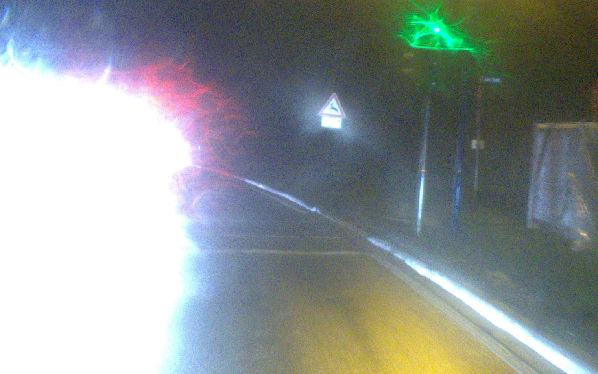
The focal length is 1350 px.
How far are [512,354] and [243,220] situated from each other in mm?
31068

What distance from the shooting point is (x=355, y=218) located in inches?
1613

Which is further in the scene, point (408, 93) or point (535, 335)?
point (408, 93)

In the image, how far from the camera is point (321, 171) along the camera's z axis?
4091 centimetres

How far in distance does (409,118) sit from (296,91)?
3.53 meters

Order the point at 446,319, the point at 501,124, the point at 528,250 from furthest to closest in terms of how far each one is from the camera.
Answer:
the point at 501,124 > the point at 528,250 > the point at 446,319

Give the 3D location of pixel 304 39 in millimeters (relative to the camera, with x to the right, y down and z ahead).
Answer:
(178, -4433, 40737)

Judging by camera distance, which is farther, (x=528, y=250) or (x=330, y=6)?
(x=330, y=6)

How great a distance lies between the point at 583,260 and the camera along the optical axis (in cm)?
1346

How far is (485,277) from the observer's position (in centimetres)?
1467

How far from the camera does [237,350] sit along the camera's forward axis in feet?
32.7

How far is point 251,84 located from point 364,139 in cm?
380

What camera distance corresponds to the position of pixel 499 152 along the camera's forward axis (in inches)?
1216

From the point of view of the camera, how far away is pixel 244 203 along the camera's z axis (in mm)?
41015

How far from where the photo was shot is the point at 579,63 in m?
31.5

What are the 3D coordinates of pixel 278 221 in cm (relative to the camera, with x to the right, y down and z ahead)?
(-62, 103, 4095)

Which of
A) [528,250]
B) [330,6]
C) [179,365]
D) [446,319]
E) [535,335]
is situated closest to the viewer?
[179,365]

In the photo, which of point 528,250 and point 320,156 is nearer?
point 528,250

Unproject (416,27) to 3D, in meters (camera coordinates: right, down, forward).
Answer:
(3.53, -4.78, 40.61)

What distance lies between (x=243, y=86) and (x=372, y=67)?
3969 mm

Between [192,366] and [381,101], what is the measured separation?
3221cm

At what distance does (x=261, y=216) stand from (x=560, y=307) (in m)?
28.3

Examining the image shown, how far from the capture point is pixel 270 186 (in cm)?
4097
